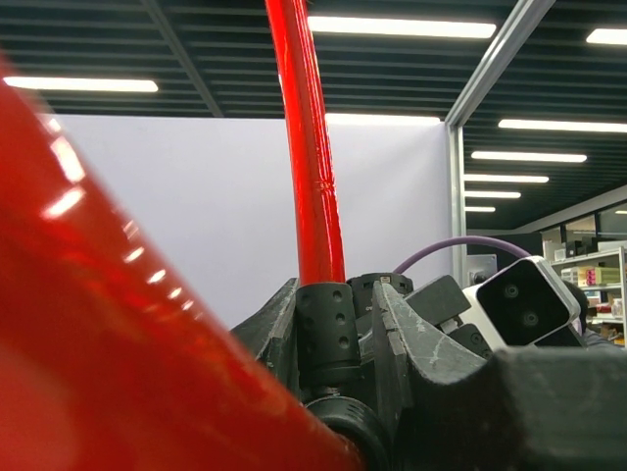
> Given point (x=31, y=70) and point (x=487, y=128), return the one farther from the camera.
point (x=487, y=128)
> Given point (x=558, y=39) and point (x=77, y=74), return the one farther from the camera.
point (x=77, y=74)
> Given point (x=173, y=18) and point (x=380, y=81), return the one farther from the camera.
point (x=380, y=81)
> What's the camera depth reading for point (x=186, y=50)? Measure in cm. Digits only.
262
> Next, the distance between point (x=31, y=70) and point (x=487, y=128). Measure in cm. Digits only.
336
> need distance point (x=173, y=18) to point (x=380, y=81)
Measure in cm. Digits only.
129
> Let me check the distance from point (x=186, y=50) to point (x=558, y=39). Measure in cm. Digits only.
227
